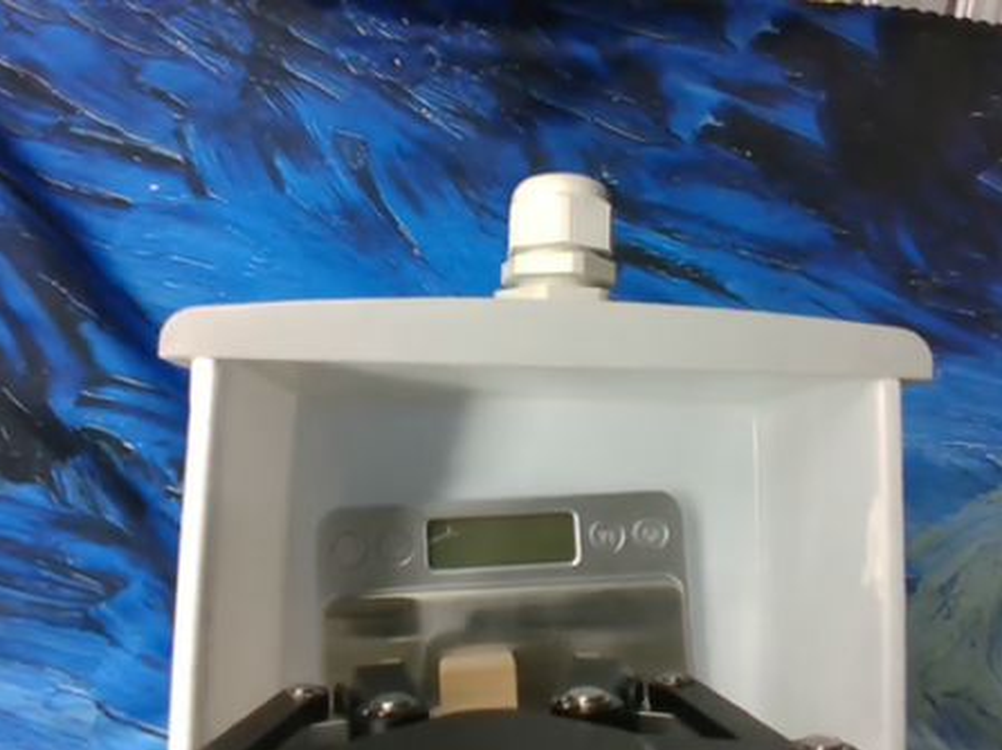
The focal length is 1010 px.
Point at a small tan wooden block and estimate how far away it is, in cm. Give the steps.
Position in the image: (479, 665)
Edge pixels: (438, 681), (514, 676)
Size in the image = sqrt((514 - 438)**2 + (681 - 676)**2) = 76 px
True size ~ 2.0 cm
Distance = focal length * true size / size in the image = 1010 * 2.0 / 76 = 26.6 cm
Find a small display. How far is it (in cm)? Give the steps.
Position in the image: (529, 537)
Edge pixels: (427, 545), (575, 537)
Size in the image = sqrt((575 - 427)**2 + (545 - 537)**2) = 148 px
True size ~ 4.2 cm
Distance = focal length * true size / size in the image = 1010 * 4.2 / 148 = 28.7 cm
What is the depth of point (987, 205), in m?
0.420
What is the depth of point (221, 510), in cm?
22.0
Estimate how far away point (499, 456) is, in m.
0.294
